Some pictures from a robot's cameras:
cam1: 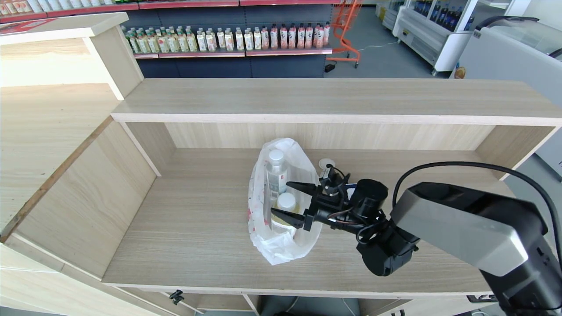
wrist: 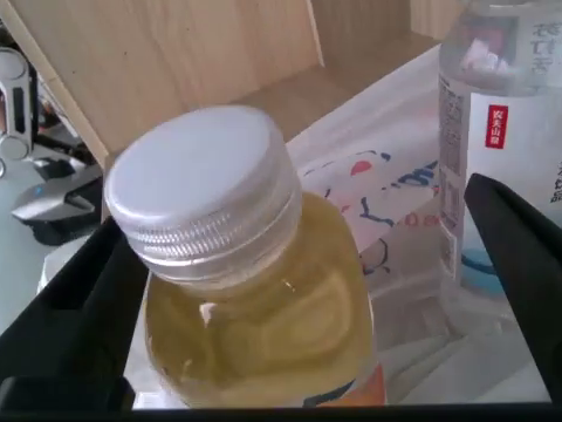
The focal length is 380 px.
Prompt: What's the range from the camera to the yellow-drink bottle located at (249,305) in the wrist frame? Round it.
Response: roughly 9 cm

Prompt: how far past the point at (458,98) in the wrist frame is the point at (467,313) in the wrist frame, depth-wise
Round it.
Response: roughly 7 cm

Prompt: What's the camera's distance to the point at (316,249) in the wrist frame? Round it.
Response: roughly 9 cm

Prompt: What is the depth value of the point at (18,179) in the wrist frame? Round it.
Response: roughly 232 cm

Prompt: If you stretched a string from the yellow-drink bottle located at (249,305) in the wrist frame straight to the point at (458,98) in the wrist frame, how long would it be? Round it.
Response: roughly 10 cm

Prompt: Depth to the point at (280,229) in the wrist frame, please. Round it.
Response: roughly 8 cm

